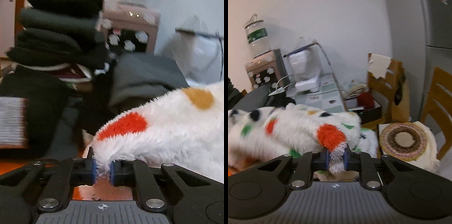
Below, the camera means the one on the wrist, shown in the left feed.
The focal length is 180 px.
Judging by eye, point x=129, y=92 is 0.282 m from the camera.
Relative to the camera, point x=4, y=136 sits at a depth of 0.246 m.
Going straight from point x=119, y=170 to point x=25, y=125 covers 0.211 m.
From where the picture was taken, point x=25, y=125 is about 0.259 m away.
The image puts point x=119, y=170 at a depth of 0.100 m.
Straight-line distance, point x=219, y=69 to point x=192, y=177: 1.082 m.
